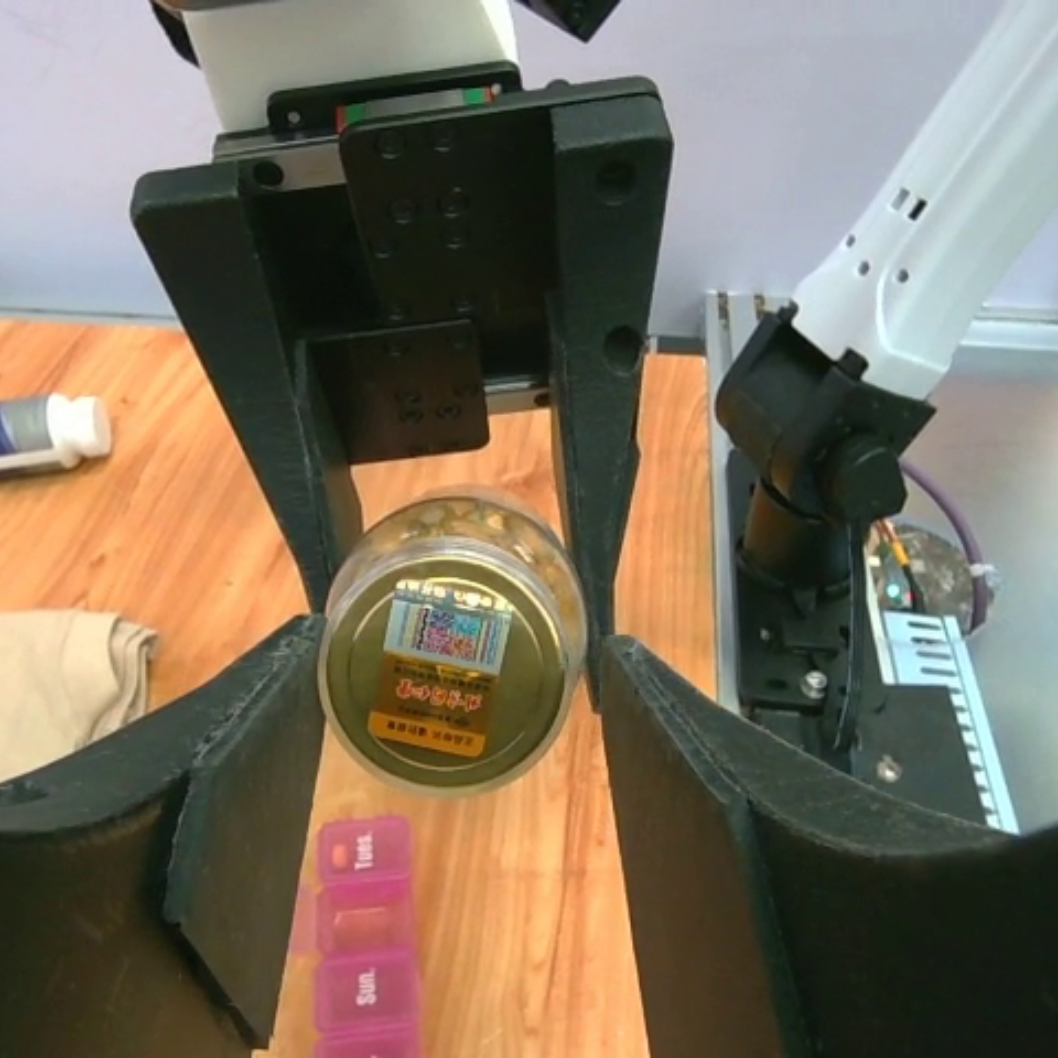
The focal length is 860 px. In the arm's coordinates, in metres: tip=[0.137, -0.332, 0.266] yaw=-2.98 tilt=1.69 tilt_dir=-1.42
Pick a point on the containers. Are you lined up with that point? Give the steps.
Containers: at (364, 948)
Where the gripper would land if lowered straight down: (463, 643)
Offset right in the image ~ -0.060 m
Offset up in the image ~ 0.043 m (measured parallel to the ground, though from here the point appears below the landing spot)
Image right, in the arm's axes = (cos(yaw), sin(yaw)) = (cos(-2.98), sin(-2.98)) = (-0.987, -0.161)
Image up, in the arm's axes = (-sin(yaw), cos(yaw)) = (0.161, -0.987)
Move = offset right * image right + offset up * image up = -0.060 * (-0.987, -0.161) + 0.043 * (0.161, -0.987) = (0.066, -0.033) m
New position = tip + move = (0.137, -0.332) + (0.066, -0.033) = (0.203, -0.365) m
Distance to move = sqrt(0.066**2 + (-0.033)**2) = 0.074 m
Lined up (within 0.02 m)? 0.074 >= 0.02, so no
